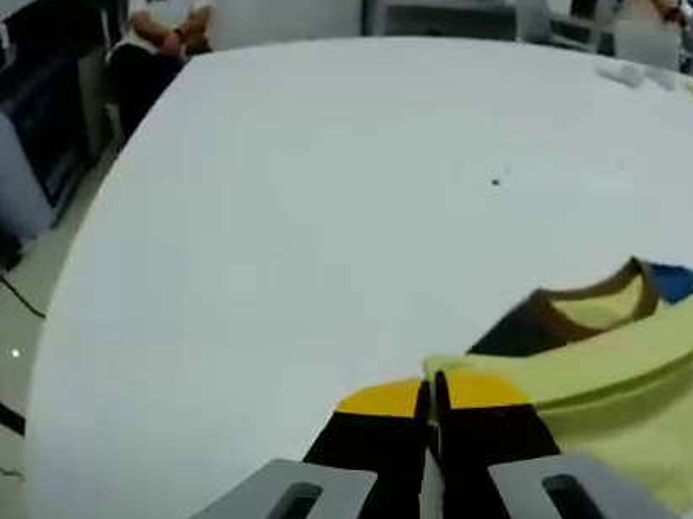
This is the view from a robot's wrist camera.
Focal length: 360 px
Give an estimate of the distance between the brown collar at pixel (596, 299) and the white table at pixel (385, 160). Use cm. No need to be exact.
Close to 26 cm.
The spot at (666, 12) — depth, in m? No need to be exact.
Around 0.70 m.
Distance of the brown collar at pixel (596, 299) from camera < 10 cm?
Nope
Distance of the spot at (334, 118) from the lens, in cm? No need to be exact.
Looks like 45 cm.
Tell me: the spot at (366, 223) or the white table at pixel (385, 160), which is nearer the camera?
Pretty sure it's the spot at (366, 223).
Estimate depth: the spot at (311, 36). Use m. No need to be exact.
Approximately 2.06 m.
